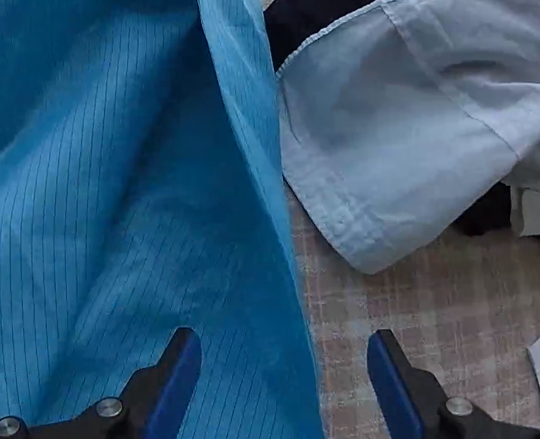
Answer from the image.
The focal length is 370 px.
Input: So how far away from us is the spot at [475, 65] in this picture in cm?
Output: 18.2cm.
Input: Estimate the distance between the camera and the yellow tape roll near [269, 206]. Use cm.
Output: I don't see a yellow tape roll.
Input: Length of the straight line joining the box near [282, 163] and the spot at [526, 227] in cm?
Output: No box in view, so I can't say.
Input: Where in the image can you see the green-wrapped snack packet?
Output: I'd need a view that shows the green-wrapped snack packet, and this one doesn't.
